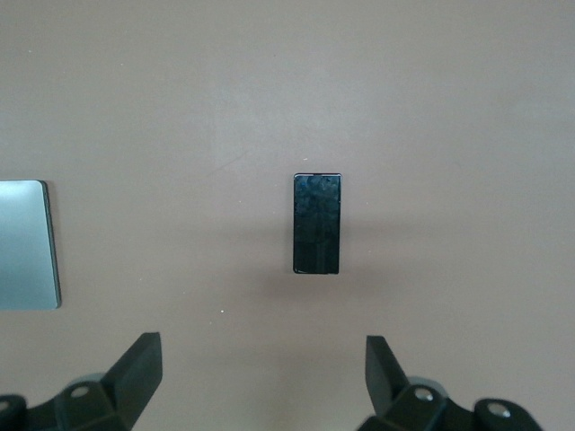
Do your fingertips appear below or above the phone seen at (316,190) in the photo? below
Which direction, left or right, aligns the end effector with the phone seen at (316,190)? right
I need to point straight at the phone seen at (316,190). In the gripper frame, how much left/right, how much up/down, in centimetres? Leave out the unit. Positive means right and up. [5.5, 5.7]
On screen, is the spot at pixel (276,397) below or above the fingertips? below
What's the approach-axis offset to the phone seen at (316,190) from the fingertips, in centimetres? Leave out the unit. 37.3
